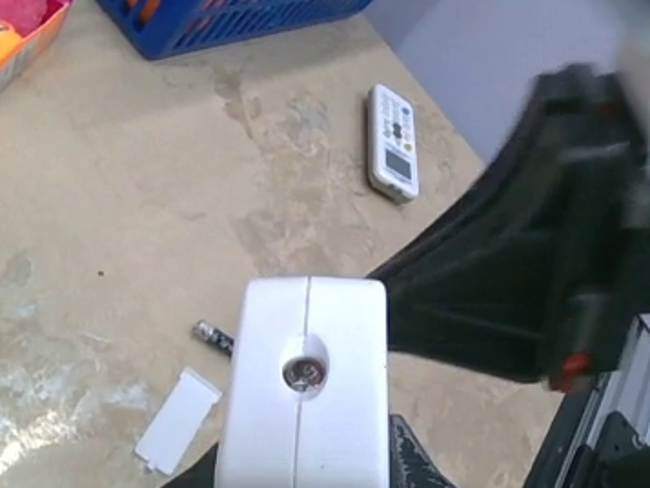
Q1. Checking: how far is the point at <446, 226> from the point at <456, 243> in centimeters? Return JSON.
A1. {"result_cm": 1.1}

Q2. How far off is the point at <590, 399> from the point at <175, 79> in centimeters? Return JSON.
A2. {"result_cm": 47.7}

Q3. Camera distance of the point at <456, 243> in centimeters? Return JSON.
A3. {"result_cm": 24.8}

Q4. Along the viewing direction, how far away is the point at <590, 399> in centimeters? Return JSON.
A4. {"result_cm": 67.1}

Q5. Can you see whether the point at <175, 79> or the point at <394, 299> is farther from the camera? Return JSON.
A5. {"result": "point at <175, 79>"}

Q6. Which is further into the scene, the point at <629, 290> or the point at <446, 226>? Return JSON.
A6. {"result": "point at <446, 226>"}

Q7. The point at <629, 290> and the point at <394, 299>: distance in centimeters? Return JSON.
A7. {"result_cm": 8.1}

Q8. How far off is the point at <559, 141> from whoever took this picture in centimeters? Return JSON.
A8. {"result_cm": 20.9}

